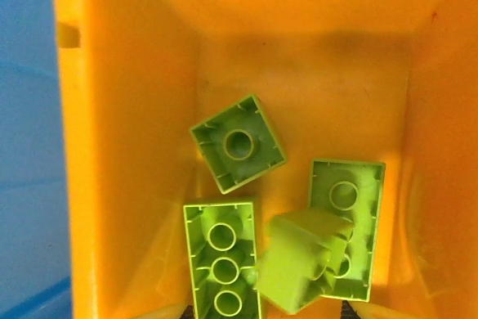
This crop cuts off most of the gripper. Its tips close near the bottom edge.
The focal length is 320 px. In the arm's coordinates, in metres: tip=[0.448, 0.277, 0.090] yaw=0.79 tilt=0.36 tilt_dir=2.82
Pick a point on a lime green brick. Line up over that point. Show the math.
Lime green brick: at (304, 260)
Where the gripper would land: (278, 284)
Gap right in the image ≈ 0.009 m
Gap up in the image ≈ 0.011 m
Image right, in the arm's axes = (cos(yaw), sin(yaw)) = (cos(0.79), sin(0.79)) = (0.704, 0.710)
Image up, in the arm's axes = (-sin(yaw), cos(yaw)) = (-0.710, 0.704)
Move = gap right × image right + gap up × image up = 0.009 × (0.704, 0.710) + 0.011 × (-0.710, 0.704) = (-0.001, 0.014) m
Goal = tip + move = (0.448, 0.277) + (-0.001, 0.014) = (0.447, 0.291) m
Distance to move = √((-0.001)² + 0.014²) = 0.014 m
Already lined up (within 0.02 m)? 0.014 < 0.02, so yes
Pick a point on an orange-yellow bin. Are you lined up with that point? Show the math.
Orange-yellow bin: at (122, 163)
Where the gripper would land: (278, 284)
Gap right in the image ≈ -0.046 m
Gap up in the image ≈ 0.045 m
Image right, in the arm's axes = (cos(yaw), sin(yaw)) = (cos(0.79), sin(0.79)) = (0.704, 0.710)
Image up, in the arm's axes = (-sin(yaw), cos(yaw)) = (-0.710, 0.704)
Move = gap right × image right + gap up × image up = -0.046 × (0.704, 0.710) + 0.045 × (-0.710, 0.704) = (-0.064, -0.001) m
Goal = tip + move = (0.448, 0.277) + (-0.064, -0.001) = (0.384, 0.276) m
Distance to move = √((-0.064)² + (-0.001)²) = 0.064 m
Lined up (within 0.02 m)? 0.064 ≥ 0.02, so no
